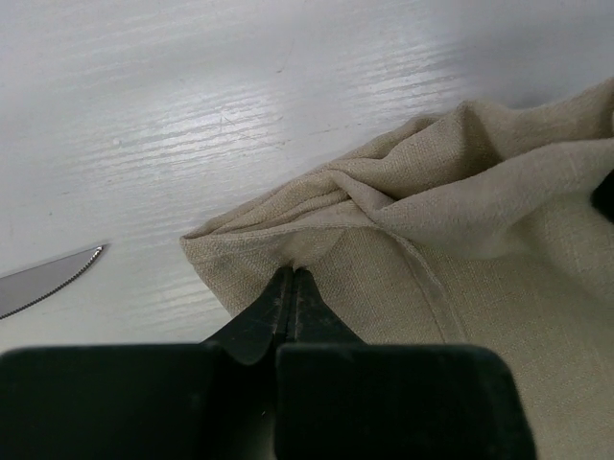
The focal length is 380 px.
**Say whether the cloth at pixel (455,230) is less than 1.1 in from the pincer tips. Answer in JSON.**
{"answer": false}

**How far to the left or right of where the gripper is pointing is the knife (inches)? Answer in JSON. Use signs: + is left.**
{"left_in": 5}

